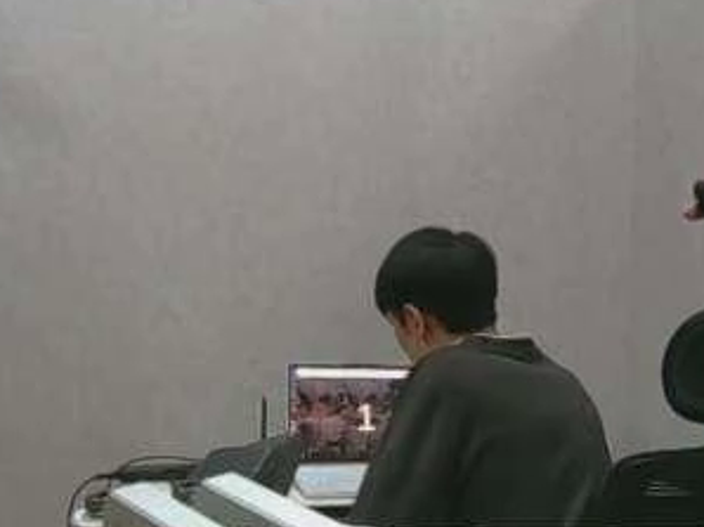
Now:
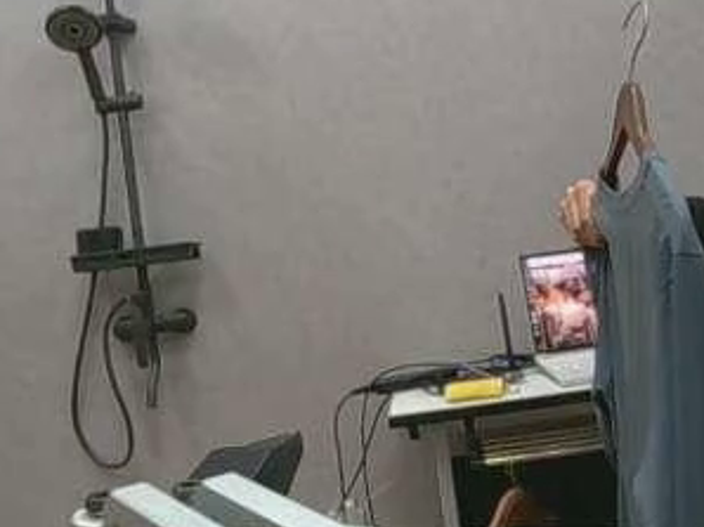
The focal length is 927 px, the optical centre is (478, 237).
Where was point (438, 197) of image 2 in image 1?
[222, 293]
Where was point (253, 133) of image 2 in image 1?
[45, 199]
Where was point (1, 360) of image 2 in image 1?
out of view
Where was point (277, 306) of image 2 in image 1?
[33, 377]
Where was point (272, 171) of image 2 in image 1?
[57, 240]
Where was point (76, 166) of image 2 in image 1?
out of view
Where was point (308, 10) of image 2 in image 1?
[126, 90]
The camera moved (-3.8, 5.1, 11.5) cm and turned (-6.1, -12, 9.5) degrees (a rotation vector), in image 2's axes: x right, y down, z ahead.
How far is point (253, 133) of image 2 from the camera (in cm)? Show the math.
In image 1: (45, 199)
Lens distortion: small
With the camera's turn undone = (45, 199) rotated by (6.1, 12, -9.5) degrees = (253, 158)
Disparity in y = 158 - 133 = 25 px
Pixels from centre = 158 - 237 = -79 px
Depth = (focal length · move down - pixels from centre · move ahead) / disparity = (927 · 5.1 - (-79) · 11.5) / 25 = (4727.7 - (-908.5)) / 25 = 5636.2 / 25 = 225.4 cm
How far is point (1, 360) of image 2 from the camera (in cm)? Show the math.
In image 1: out of view, so can't triangulate
Depth ≈ 219.4 cm
